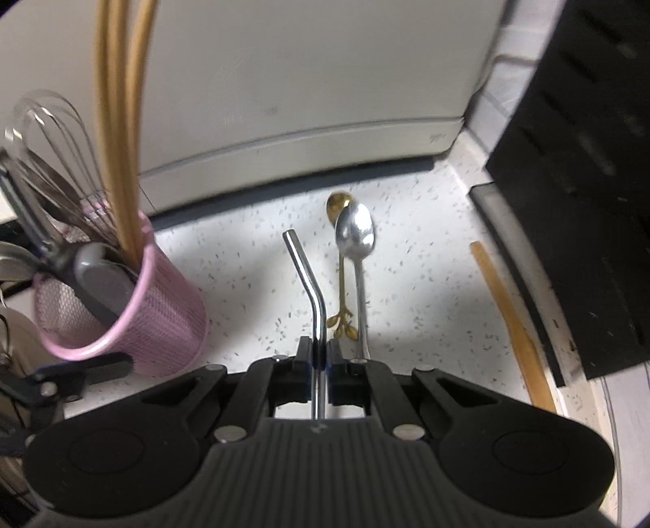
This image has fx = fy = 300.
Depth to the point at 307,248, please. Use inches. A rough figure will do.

Approximately 9in.

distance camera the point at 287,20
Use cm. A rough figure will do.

Approximately 12cm.

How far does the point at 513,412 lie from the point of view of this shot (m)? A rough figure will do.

Approximately 0.06m.

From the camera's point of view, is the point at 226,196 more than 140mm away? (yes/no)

Yes.

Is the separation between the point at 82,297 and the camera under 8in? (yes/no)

Yes.

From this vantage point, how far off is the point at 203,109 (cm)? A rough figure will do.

Approximately 16cm.

